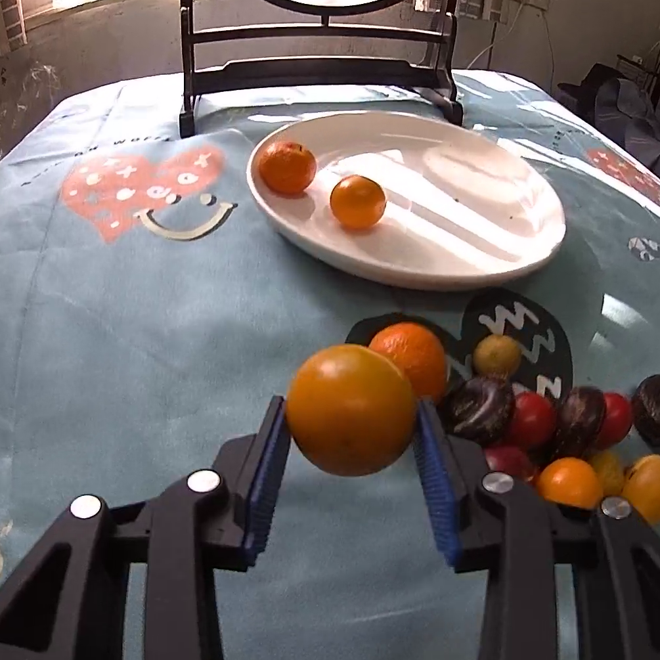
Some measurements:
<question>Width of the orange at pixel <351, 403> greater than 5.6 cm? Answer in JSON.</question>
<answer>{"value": false}</answer>
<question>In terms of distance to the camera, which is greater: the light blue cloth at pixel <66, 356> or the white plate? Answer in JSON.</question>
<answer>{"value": "white plate"}</answer>
